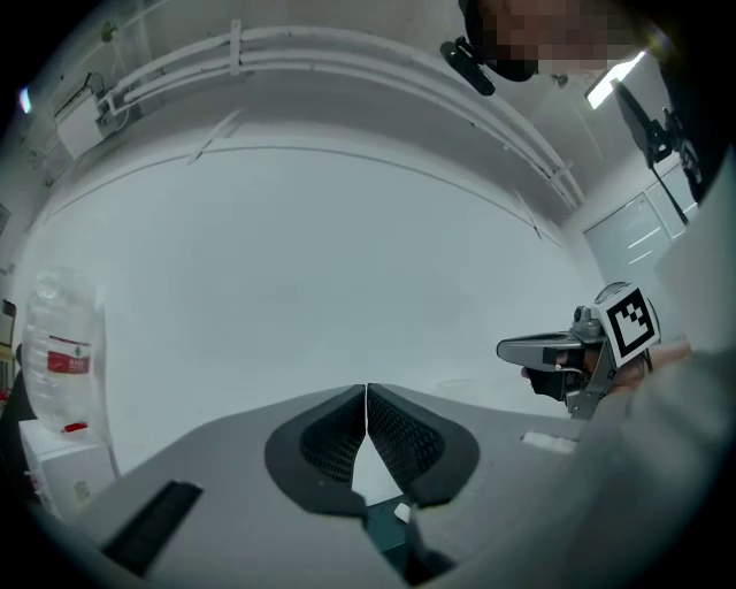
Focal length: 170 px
Question: Which is nearer to the camera, would you say: the surface at (342, 292) or the surface at (409, 277)?
Answer: The surface at (342, 292) is in front.

Question: Does the camera see the surface at (485, 201) from a shorter distance than the surface at (277, 319)? (yes/no)
Answer: no

Question: closer to camera: the surface at (524, 266) or the surface at (480, 169)?
Answer: The surface at (524, 266).

Question: What depth does the camera see the surface at (383, 351) at? Use centimeters.
Answer: I'd say 47.9 cm.

